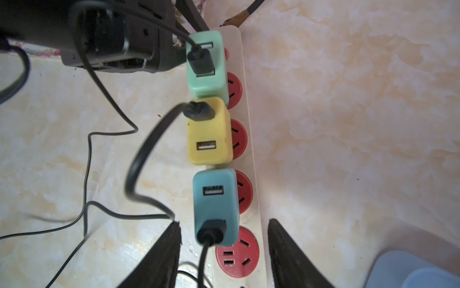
- I need the distance from the fingertips to the yellow charger at (209, 149). Tell me briefly.
- My estimate: 4.6 cm.
- Move the end effector until it points at the light-blue charger at (214, 182) — how far in each direction, sideways and vertical? Answer in a sentence.
- 0.6 cm to the left and 2.2 cm up should do it.
- Robot, how far forward along the tool axis is the light-blue charger at (214, 182) from your fingertips? Tell me briefly.
- Approx. 1.4 cm.
